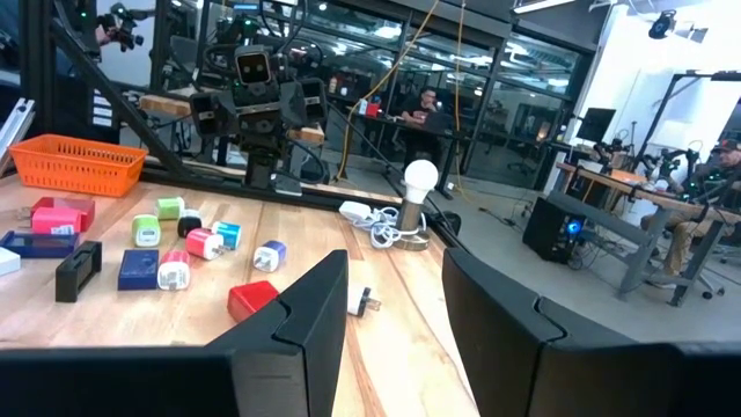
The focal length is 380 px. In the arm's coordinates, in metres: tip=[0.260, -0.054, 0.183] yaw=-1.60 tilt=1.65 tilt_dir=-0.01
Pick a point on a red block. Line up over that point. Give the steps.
Red block: at (251, 298)
Spot straight below the gripper: below the image
Error right in the image: about -0.099 m
Error up in the image: about 0.243 m
Image right, in the arm's axes = (cos(yaw), sin(yaw)) = (cos(-1.60), sin(-1.60)) = (-0.029, -1.000)
Image up, in the arm's axes = (-sin(yaw), cos(yaw)) = (1.000, -0.029)
Move = error right * image right + error up * image up = -0.099 * (-0.029, -1.000) + 0.243 * (1.000, -0.029) = (0.246, 0.092) m
Goal = tip + move = (0.260, -0.054) + (0.246, 0.092) = (0.506, 0.038) m
Distance to move = sqrt(0.246^2 + 0.092^2) = 0.263 m
Lined up already (within 0.02 m)? 0.263 >= 0.02, so no
